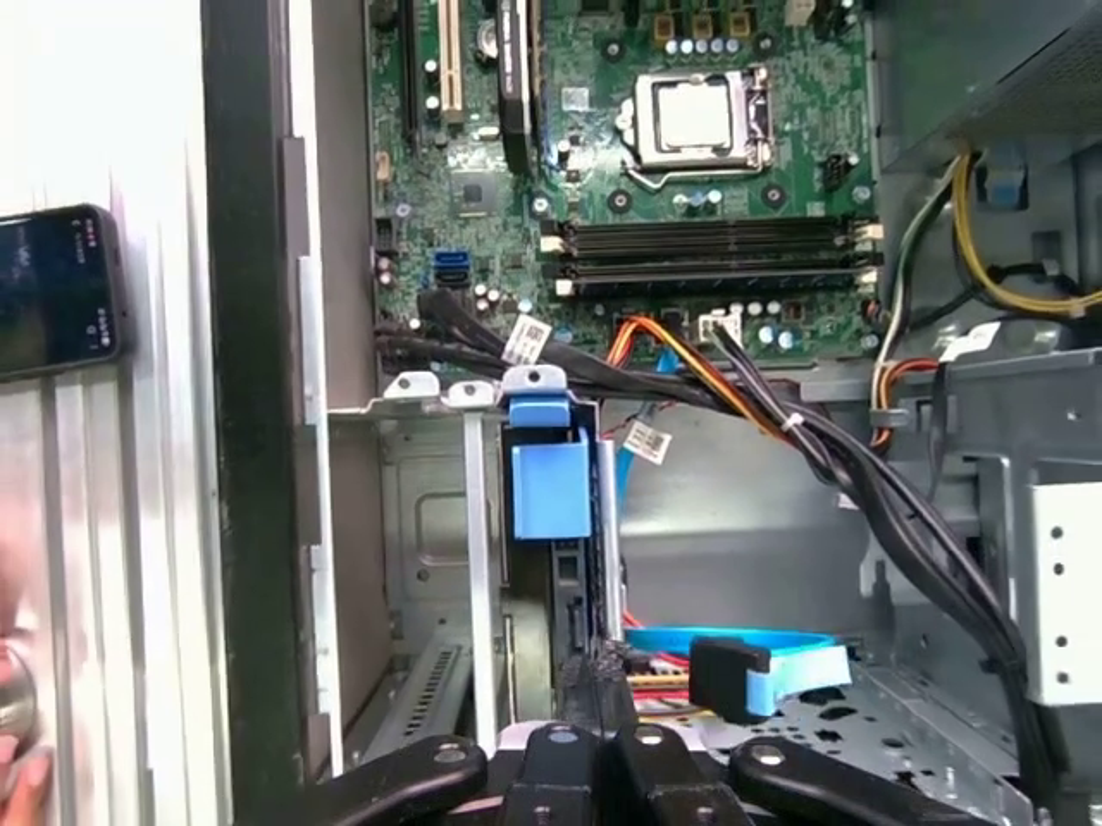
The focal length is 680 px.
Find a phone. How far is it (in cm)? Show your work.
Position in the image: (62, 314)
Endpoints: (62, 209), (62, 369)
Span in pixels = 369 - 209 = 160 px
Actual span: about 7.9 cm
Depth = focal length * actual span / span in pixels = 680 * 7.9 / 160 = 33.6 cm
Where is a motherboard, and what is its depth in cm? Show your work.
Position in the image: (591, 164)
Endpoints: (372, 182), (873, 182)
Span in pixels = 873 - 372 = 501 px
Actual span: about 24.4 cm
Depth = focal length * actual span / span in pixels = 680 * 24.4 / 501 = 33.1 cm
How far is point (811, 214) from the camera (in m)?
0.331
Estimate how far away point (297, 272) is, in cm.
17.7
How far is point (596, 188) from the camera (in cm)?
33.0
